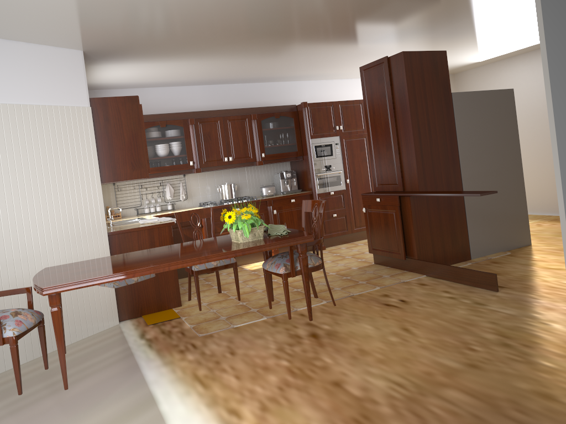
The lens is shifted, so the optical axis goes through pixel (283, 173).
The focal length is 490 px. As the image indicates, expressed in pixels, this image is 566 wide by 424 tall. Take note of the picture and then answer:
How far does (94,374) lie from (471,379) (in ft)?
7.73

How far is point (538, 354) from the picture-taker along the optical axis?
2740 millimetres

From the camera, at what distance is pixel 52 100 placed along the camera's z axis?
404 centimetres

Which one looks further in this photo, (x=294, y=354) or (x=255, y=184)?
(x=255, y=184)

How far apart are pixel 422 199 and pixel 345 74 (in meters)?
2.99

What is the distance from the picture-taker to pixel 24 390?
3134 millimetres

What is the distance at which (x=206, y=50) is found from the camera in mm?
4847

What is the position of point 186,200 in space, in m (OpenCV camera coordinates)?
(-1.29, 0.37, 6.55)

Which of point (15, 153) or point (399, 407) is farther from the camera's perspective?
point (15, 153)

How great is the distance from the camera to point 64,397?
2940 mm

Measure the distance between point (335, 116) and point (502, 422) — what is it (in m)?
5.15

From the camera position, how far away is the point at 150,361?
132 inches

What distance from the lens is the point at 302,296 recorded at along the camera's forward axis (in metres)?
4.49

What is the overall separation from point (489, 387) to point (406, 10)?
3.14 metres

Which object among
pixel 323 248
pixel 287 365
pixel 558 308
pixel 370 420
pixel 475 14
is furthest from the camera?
pixel 323 248

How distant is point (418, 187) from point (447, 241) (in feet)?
2.14

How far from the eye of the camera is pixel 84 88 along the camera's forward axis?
4.30 m

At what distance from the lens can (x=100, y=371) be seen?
3.29 m

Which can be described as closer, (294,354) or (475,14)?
(294,354)

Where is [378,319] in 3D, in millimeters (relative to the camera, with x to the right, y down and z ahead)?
(714, 1092, 3638)

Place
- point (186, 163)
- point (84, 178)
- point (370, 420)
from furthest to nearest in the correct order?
point (186, 163), point (84, 178), point (370, 420)

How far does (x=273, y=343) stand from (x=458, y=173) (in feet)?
9.06

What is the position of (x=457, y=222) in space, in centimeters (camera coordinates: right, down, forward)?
(179, 51, 502)
